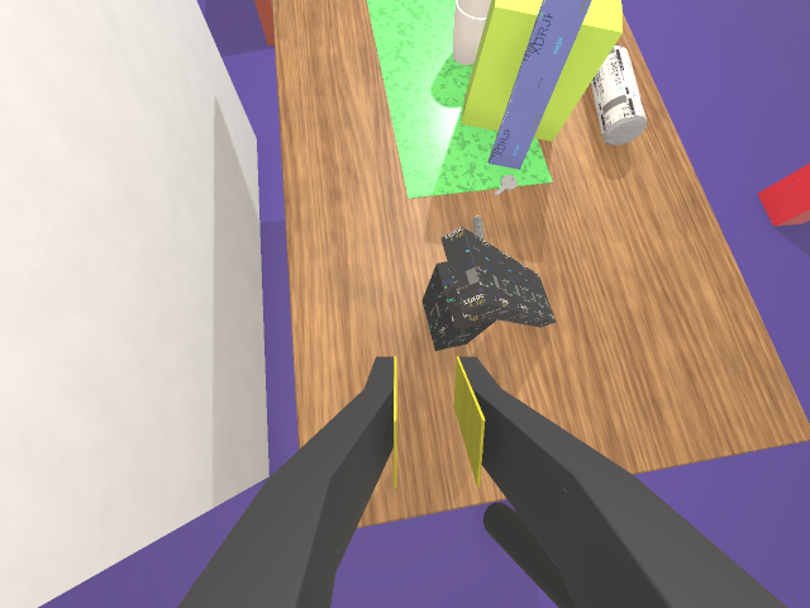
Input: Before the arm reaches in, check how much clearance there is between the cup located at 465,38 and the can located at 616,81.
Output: 16.0 cm
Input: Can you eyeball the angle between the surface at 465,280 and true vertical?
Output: 49 degrees
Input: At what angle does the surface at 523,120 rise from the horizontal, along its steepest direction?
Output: 70 degrees
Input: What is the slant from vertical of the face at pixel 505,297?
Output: 41 degrees
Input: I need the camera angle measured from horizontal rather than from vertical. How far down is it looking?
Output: 72 degrees
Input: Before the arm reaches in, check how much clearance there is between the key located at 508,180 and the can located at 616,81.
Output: 14.6 cm
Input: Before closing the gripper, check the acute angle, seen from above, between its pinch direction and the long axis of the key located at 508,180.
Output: 43 degrees
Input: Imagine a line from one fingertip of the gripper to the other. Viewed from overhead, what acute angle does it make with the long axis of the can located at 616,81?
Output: 90 degrees
